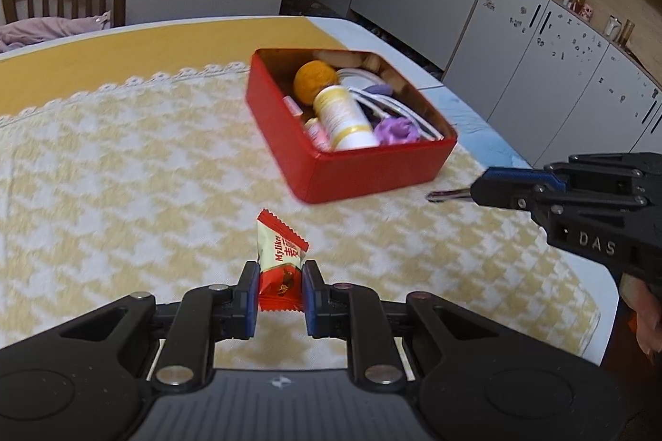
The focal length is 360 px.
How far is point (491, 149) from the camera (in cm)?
47.4
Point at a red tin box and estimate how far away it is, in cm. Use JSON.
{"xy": [316, 176], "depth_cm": 30.1}
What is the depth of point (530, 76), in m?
1.566
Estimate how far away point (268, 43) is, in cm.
54.4
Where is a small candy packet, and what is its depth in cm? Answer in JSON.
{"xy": [281, 249], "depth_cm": 16.4}
